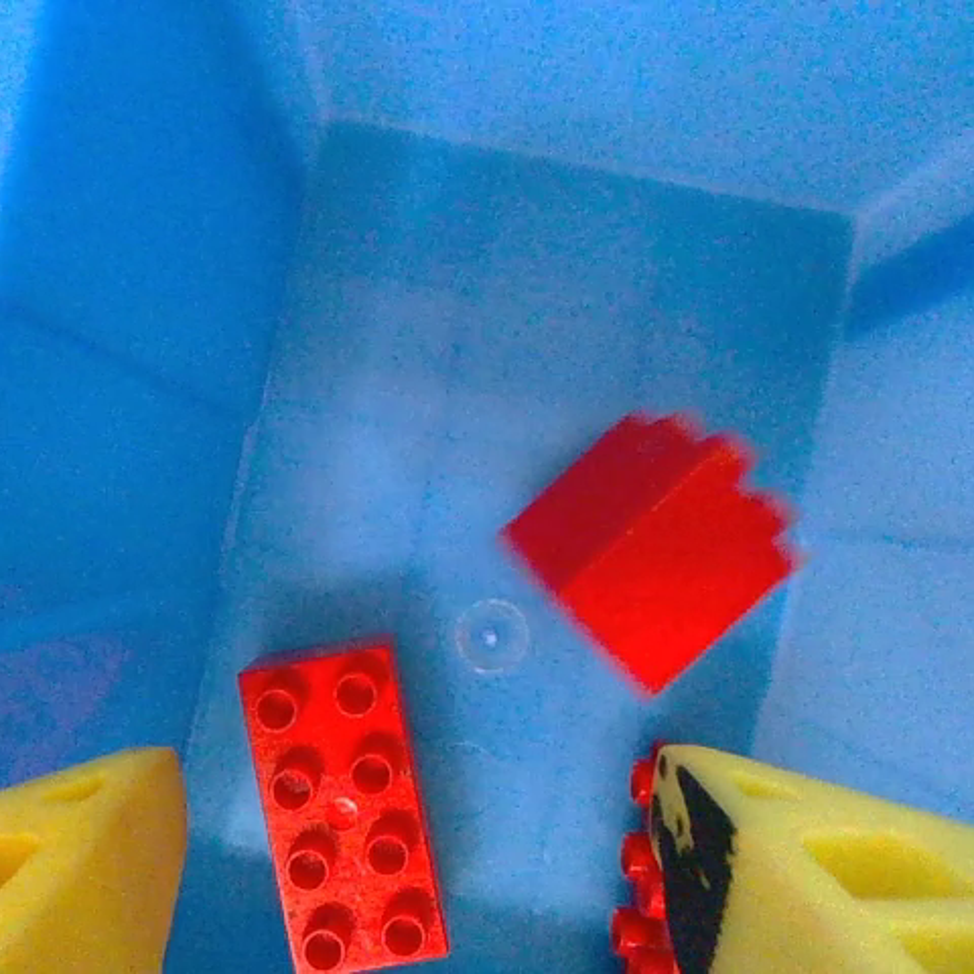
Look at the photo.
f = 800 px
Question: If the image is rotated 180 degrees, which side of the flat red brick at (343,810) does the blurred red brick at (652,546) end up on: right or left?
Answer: left

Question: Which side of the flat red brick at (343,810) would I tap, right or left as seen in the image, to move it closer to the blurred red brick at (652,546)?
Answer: left

